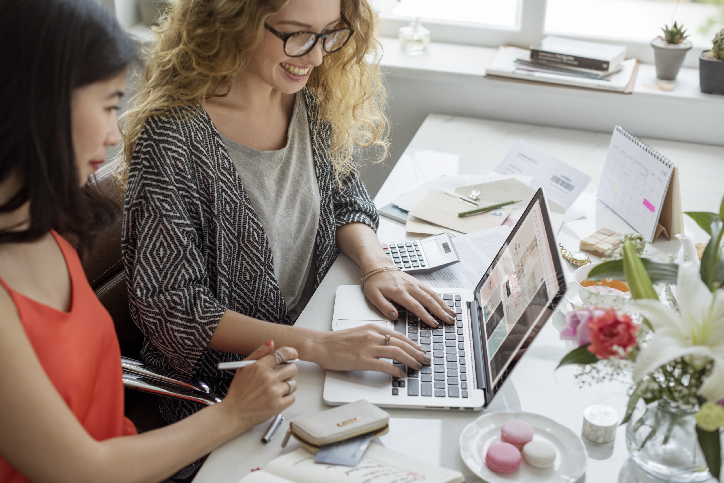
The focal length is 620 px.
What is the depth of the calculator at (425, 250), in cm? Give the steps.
Edge pixels: (388, 256), (453, 244)
Real size across the view ≈ 14.1 cm
Size in pixels = √((453 - 388)² + (256 - 244)²) = 66 px
Distance from the camera = focal length · real size / size in pixels = 620 · 14.1 / 66 = 132.5 cm
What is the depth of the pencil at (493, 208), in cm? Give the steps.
Edge pixels: (458, 215), (520, 200)
Real size across the view ≈ 15.4 cm
Size in pixels = √((520 - 458)² + (215 - 200)²) = 64 px
Distance from the camera = focal length · real size / size in pixels = 620 · 15.4 / 64 = 149.2 cm
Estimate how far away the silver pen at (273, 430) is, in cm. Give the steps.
Edge pixels: (281, 413), (263, 443)
Real size across the view ≈ 5.0 cm
Size in pixels = √((281 - 263)² + (443 - 413)²) = 35 px
Distance from the camera = focal length · real size / size in pixels = 620 · 5.0 / 35 = 88.6 cm
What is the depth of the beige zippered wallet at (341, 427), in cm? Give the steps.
Edge pixels: (284, 437), (388, 414)
Real size across the view ≈ 14.4 cm
Size in pixels = √((388 - 284)² + (437 - 414)²) = 107 px
Distance from the camera = focal length · real size / size in pixels = 620 · 14.4 / 107 = 83.4 cm
